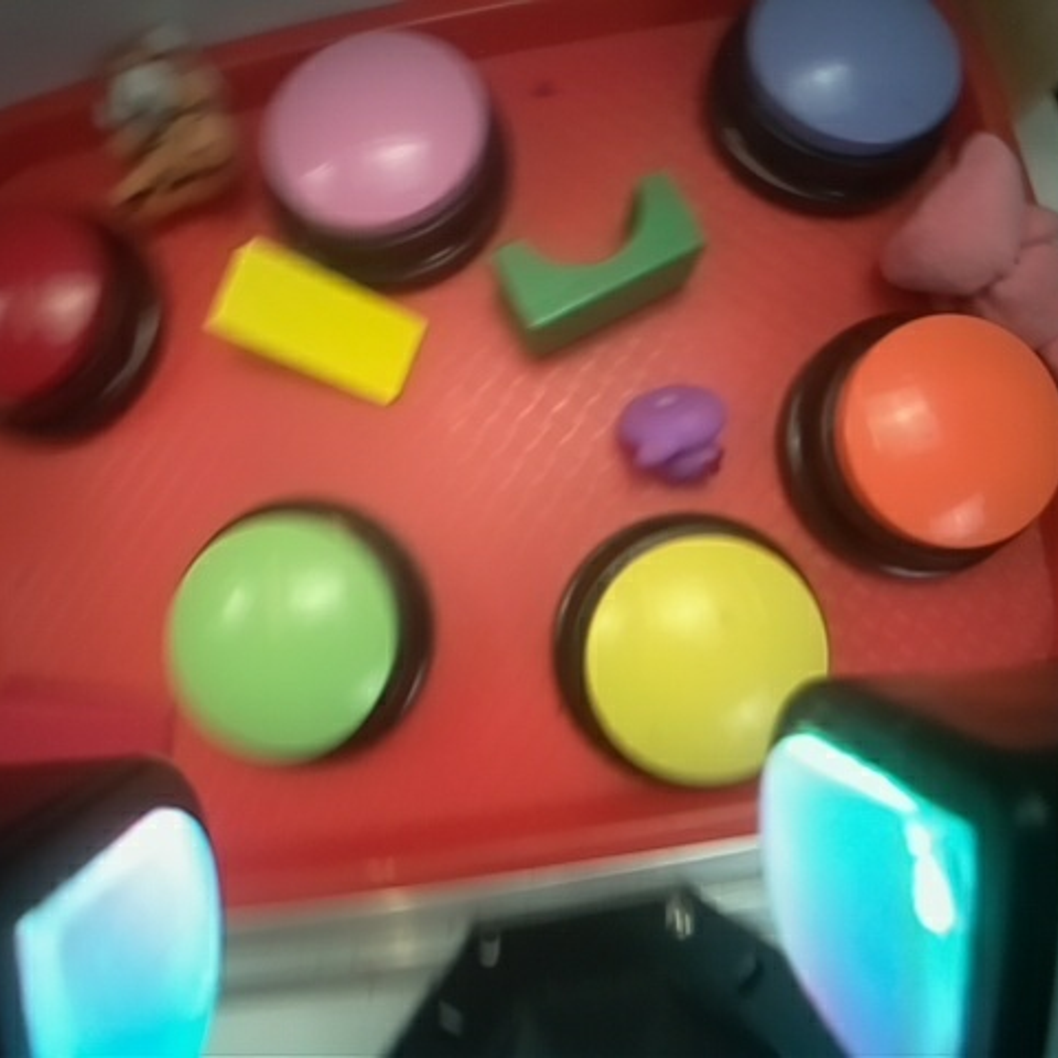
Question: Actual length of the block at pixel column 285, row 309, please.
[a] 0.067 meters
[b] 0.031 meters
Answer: a

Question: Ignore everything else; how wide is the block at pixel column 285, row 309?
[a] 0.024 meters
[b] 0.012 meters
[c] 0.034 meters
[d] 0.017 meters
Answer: c

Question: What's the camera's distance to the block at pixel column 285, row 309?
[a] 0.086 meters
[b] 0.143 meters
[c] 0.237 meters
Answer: c

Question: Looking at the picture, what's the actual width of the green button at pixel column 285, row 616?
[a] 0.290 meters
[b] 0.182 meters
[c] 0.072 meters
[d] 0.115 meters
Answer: c

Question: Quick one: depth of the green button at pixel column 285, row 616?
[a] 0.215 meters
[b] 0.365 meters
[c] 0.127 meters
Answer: a

